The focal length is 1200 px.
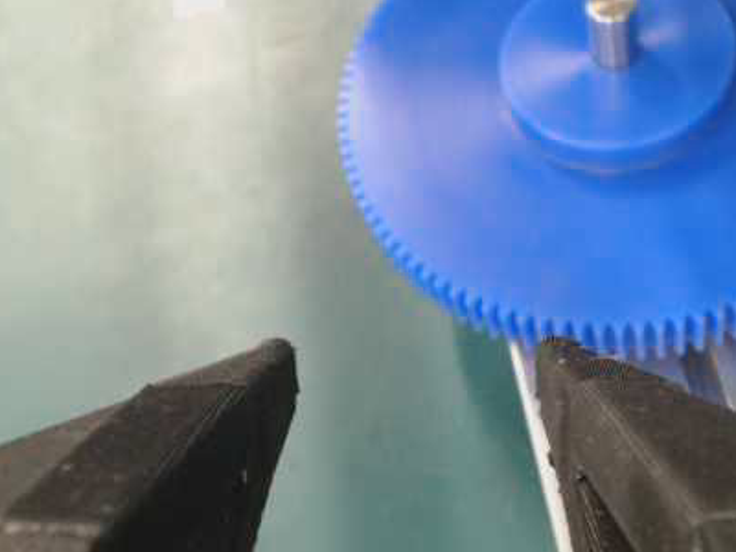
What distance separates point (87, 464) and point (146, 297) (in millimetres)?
284

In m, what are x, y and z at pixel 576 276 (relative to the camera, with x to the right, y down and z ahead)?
(0.051, 0.000, 0.289)

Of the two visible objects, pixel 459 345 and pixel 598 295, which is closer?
pixel 598 295

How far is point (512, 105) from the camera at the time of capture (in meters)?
0.31

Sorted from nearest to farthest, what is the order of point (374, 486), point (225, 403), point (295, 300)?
1. point (225, 403)
2. point (374, 486)
3. point (295, 300)

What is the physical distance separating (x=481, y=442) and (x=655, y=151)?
0.09m

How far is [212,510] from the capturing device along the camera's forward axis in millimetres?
125

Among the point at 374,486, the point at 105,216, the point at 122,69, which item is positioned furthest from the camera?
the point at 122,69

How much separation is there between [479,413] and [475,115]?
8.3cm

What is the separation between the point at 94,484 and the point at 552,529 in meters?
0.23

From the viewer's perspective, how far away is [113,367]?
37.2 centimetres

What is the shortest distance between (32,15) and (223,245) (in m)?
0.14

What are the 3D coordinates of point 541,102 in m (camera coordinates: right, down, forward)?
(0.044, -0.044, 0.306)

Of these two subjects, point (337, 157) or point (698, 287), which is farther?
point (337, 157)

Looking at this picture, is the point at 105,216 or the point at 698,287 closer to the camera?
the point at 698,287

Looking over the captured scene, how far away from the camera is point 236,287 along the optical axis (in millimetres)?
376

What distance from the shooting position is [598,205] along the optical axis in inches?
11.72

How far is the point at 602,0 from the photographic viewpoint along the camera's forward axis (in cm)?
29.4

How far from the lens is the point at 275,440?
143 millimetres

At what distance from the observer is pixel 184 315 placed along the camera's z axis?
0.38 meters

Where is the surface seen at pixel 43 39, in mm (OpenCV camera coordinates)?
(-121, -88, 454)

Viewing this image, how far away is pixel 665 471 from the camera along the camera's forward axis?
0.310ft

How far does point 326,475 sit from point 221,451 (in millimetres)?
217
